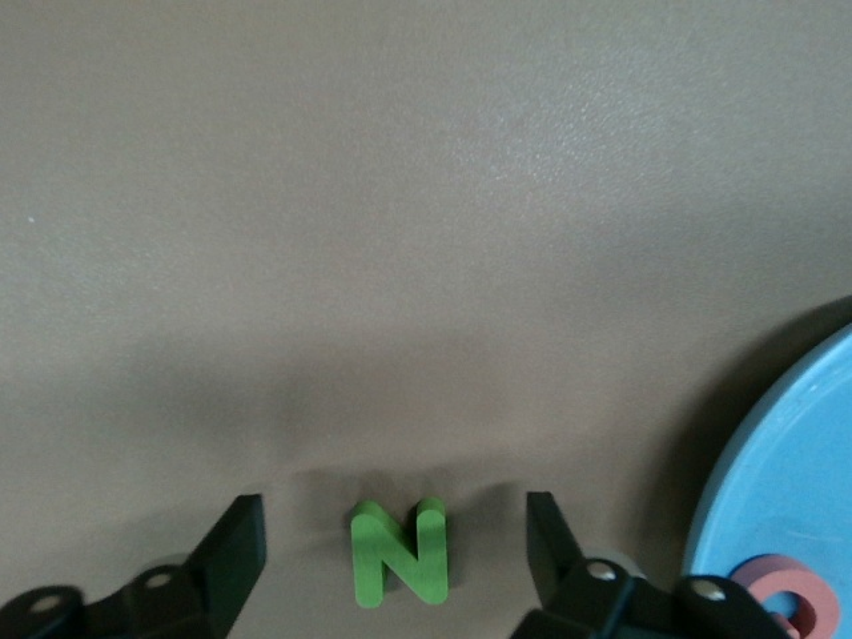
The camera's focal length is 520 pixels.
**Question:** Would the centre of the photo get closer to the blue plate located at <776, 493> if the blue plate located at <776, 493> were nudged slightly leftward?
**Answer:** Yes.

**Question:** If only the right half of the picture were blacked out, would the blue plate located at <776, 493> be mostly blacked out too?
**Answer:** Yes.

